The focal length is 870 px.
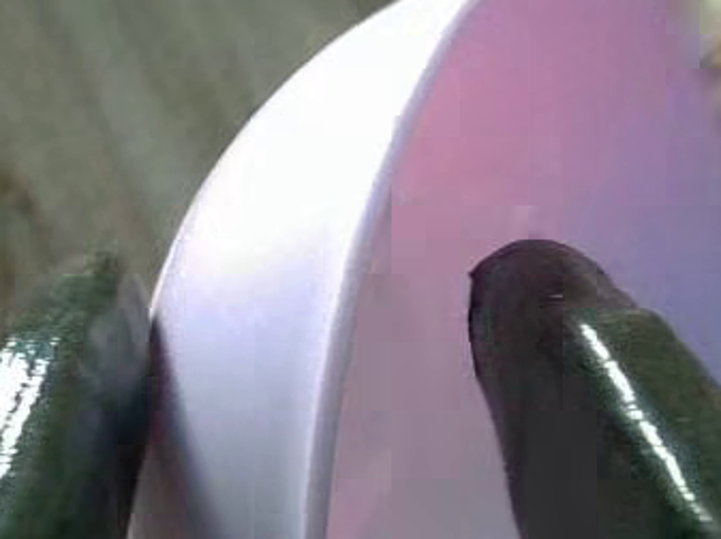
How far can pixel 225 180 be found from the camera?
9.9cm

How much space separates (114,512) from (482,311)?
4.5 centimetres

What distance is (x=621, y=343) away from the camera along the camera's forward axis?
0.07 metres

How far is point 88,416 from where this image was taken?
0.07m

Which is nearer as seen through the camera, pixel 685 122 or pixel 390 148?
pixel 390 148

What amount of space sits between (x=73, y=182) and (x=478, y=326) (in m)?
0.09

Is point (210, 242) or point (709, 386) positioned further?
point (210, 242)

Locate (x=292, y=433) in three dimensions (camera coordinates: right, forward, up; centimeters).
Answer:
(-0.6, 7.0, -1.3)

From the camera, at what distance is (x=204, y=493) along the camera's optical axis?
0.253 ft

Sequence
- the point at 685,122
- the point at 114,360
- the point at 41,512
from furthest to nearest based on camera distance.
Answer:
the point at 685,122 → the point at 114,360 → the point at 41,512

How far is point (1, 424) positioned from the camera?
64mm

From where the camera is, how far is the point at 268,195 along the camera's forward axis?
0.292 feet

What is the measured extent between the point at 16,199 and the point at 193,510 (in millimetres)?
82

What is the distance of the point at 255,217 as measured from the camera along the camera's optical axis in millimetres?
88

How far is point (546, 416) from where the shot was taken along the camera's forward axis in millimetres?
81

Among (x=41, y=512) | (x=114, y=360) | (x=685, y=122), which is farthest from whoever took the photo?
(x=685, y=122)

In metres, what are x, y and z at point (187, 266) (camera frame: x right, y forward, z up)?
(-0.020, 0.095, 0.000)

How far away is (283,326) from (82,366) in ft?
0.06

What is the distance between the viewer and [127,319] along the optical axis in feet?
0.28

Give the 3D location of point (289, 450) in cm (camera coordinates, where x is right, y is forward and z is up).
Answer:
(-0.6, 6.9, -1.4)

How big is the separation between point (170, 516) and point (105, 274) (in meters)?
0.03
